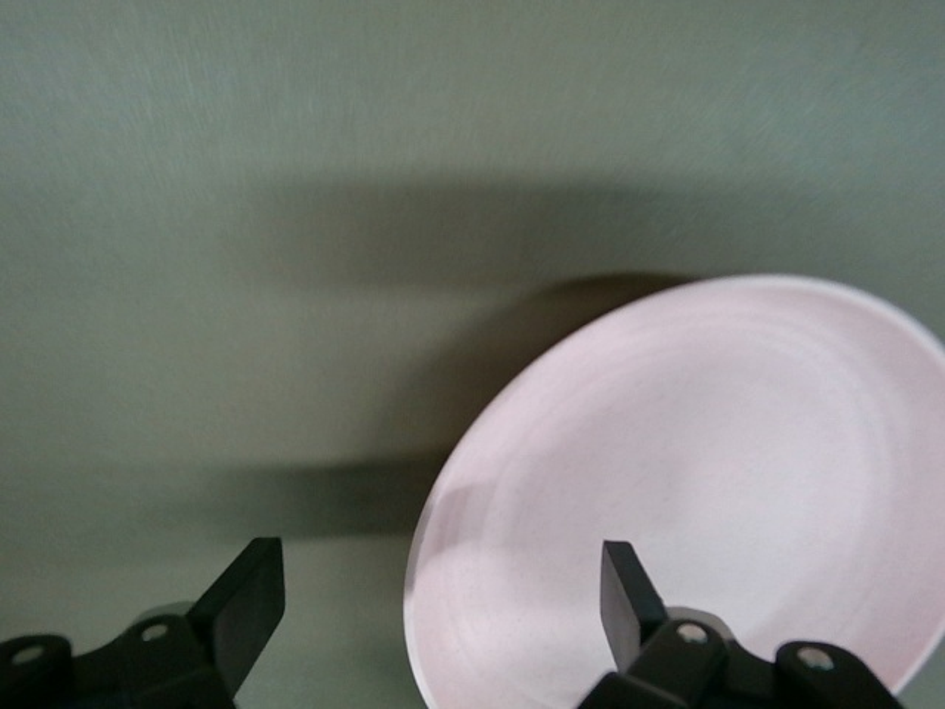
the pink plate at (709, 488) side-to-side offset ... Right 9 cm.
